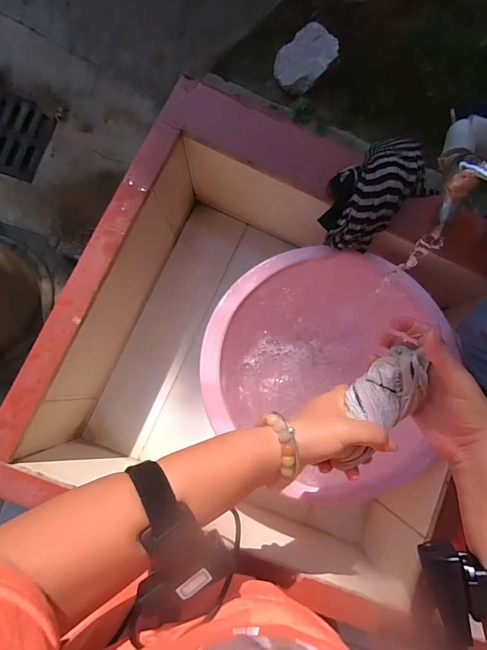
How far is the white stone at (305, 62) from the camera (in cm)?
130.1
